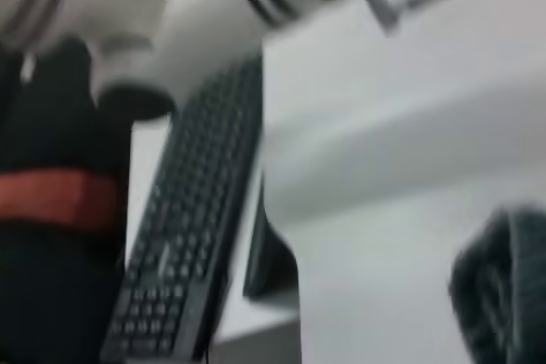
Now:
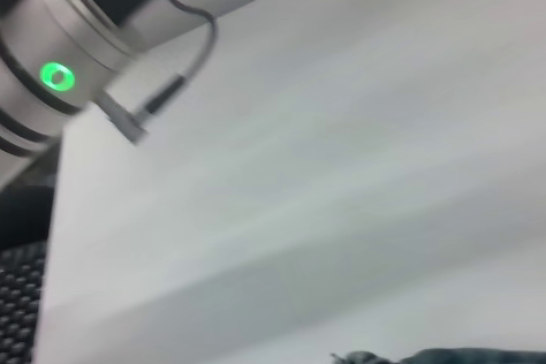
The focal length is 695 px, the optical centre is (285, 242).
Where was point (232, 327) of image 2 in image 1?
[442, 120]
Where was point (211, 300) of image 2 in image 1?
[421, 94]
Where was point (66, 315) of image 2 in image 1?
[286, 109]
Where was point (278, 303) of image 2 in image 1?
[487, 97]
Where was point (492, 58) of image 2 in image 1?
out of view
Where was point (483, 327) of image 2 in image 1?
out of view
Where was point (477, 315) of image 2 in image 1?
out of view
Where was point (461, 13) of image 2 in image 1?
out of view
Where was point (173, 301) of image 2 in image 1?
[384, 96]
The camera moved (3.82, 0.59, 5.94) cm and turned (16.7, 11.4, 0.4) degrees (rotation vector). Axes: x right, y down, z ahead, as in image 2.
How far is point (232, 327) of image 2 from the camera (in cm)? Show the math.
Same point in image 1: (442, 120)
Lens distortion: small
With the camera's turn undone = (442, 120) rotated by (-16.7, -11.4, -0.4) degrees = (299, 325)
Disparity in x = 299 - 232 = 67 px
Pixels from centre = 299 - 285 = 14 px
Depth = (focal length * move right - pixels from centre * move ahead) / disparity = (695 * 3.82 - 14 * 5.94) / 67 = (2654.9 - 83.16) / 67 = 2571.74 / 67 = 38.4 cm
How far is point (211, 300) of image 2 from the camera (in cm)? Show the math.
Same point in image 1: (421, 94)
Lens distortion: small
With the camera's turn undone = (421, 94) rotated by (-16.7, -11.4, -0.4) degrees = (279, 300)
Disparity in x = 279 - 211 = 68 px
Pixels from centre = 279 - 285 = -6 px
Depth = (focal length * move right - pixels from centre * move ahead) / disparity = (695 * 3.82 - (-6) * 5.94) / 68 = (2654.9 - (-35.64)) / 68 = 2690.54 / 68 = 39.6 cm
